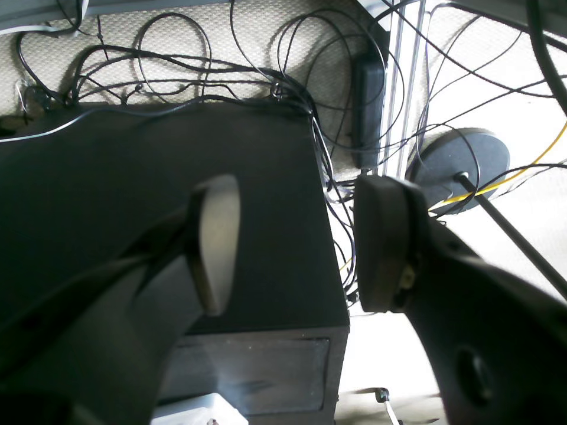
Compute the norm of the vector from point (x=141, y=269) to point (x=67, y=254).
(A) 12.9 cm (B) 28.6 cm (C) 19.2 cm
B
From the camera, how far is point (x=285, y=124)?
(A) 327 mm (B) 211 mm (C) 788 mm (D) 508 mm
D
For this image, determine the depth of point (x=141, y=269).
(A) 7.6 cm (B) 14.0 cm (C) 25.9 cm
A
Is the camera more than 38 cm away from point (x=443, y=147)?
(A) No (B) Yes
B
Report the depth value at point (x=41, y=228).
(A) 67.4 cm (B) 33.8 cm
B
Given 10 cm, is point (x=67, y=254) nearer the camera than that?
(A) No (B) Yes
A
